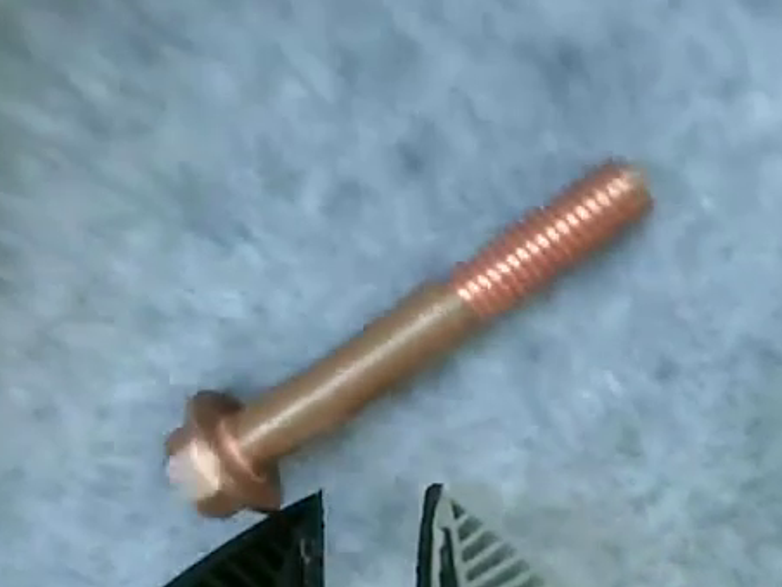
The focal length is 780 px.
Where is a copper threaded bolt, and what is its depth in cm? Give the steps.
Position in the image: (227, 451)
Edge pixels: (181, 482), (610, 242)
Size in the image = √((610 - 181)² + (482 - 242)²) = 492 px
Actual size ≈ 6.8 cm
Depth = focal length × actual size / size in the image = 780 × 6.8 / 492 = 10.8 cm
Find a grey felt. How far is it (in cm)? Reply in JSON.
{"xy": [123, 199], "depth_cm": 10.0}
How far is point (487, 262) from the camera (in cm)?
10.3
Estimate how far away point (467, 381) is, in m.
0.116
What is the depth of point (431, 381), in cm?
11.6
